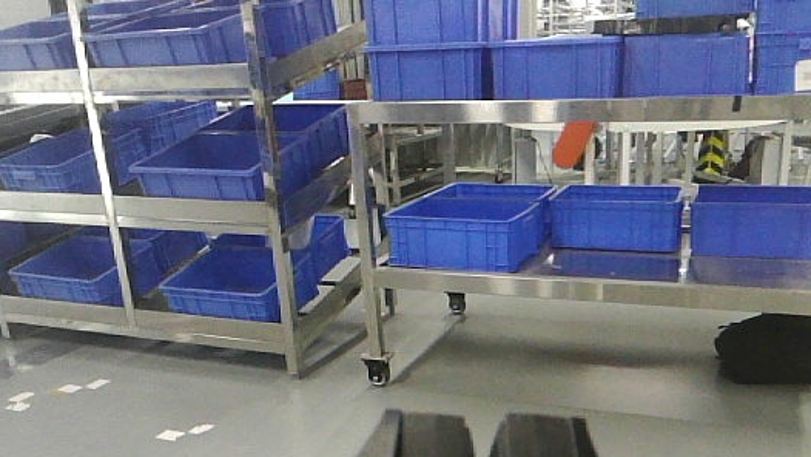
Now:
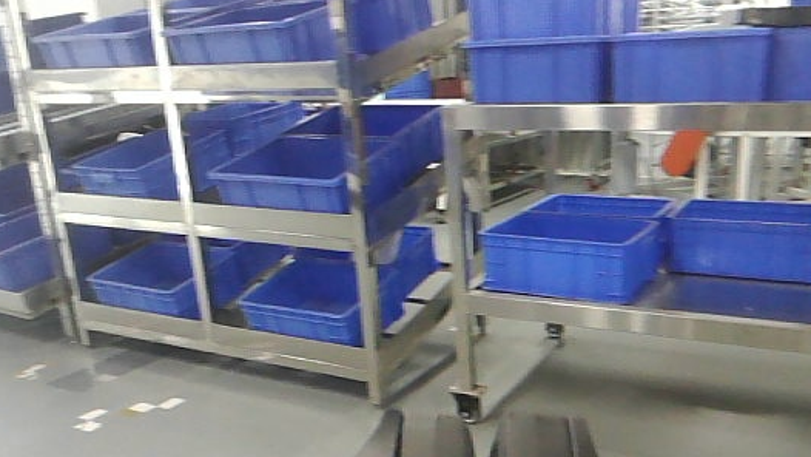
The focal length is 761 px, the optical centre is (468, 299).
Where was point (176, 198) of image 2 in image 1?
[97, 192]
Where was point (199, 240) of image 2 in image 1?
[120, 230]
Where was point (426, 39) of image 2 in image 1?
[332, 43]
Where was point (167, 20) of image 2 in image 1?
[85, 26]
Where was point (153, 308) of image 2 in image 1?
[75, 297]
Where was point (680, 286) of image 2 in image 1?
[559, 258]
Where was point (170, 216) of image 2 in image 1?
[91, 209]
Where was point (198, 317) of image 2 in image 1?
[120, 303]
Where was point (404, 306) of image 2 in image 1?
[318, 288]
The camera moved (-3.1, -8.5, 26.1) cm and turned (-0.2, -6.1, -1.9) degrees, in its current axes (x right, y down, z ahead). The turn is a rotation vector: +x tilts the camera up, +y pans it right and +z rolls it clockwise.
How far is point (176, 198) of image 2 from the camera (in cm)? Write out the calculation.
Match in image 1: (97, 192)
Lens distortion: small
Without the rotation = (97, 192) rotated by (0.2, 6.1, 1.9) degrees = (196, 184)
Shift in x = 196 - 176 = 20 px
Pixels from centre = 196 - 468 = -272 px
Depth = (focal length · move right - pixels from centre · move ahead) / shift = (761 · (-3.1) - (-272) · 26.1) / 20 = (-2359.1 - (-7099.2)) / 20 = 4740.1 / 20 = 237.0 cm
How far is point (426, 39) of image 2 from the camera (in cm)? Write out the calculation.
Match in image 1: (332, 43)
Lens distortion: small
Without the rotation = (332, 43) rotated by (0.2, 6.1, 1.9) degrees = (423, 40)
Shift in x = 423 - 426 = -3 px, too small to triangulate
Depth by eye ≈ 231.5 cm
